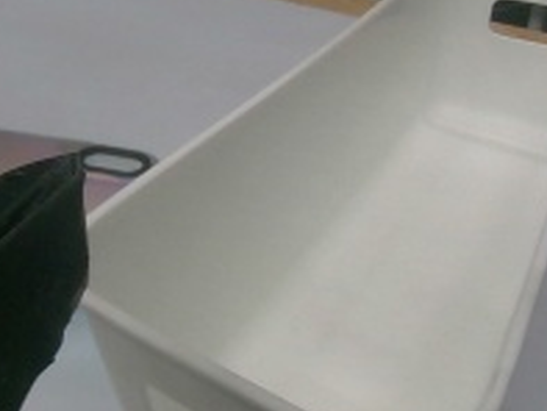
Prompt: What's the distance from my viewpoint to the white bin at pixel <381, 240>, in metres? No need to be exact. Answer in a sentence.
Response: Measured from the camera, the white bin at pixel <381, 240> is 0.28 metres away.

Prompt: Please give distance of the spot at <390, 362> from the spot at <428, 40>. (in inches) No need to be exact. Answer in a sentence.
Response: The segment joining the spot at <390, 362> and the spot at <428, 40> has a length of 7 inches.

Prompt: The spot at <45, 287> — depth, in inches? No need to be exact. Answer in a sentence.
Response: The distance between the lens and the spot at <45, 287> is 3 inches.

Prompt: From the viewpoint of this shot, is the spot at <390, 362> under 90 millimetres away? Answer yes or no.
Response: No

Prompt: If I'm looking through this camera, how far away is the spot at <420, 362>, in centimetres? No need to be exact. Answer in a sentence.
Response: The spot at <420, 362> has a depth from the camera of 23 centimetres.

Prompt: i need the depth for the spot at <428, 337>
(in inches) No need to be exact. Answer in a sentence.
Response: Looking through the camera, the spot at <428, 337> is about 9 inches away.

